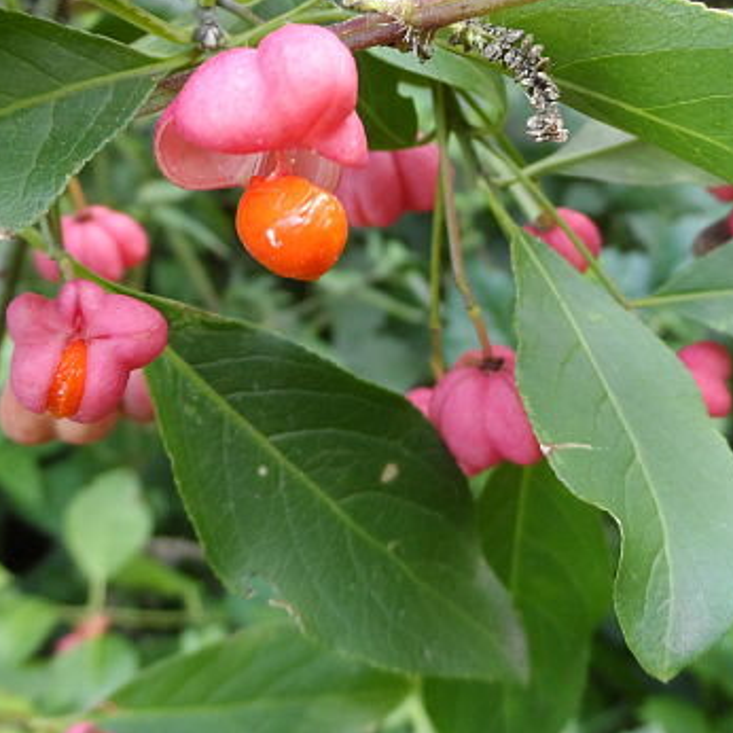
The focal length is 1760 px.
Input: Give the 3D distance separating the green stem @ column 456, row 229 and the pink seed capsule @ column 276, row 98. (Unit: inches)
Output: Approx. 1.6 inches
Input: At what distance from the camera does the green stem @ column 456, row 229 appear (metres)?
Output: Approx. 0.151 metres
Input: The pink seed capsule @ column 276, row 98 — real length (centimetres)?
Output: Approx. 1.2 centimetres
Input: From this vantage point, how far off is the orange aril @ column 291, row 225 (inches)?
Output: Approx. 4.7 inches
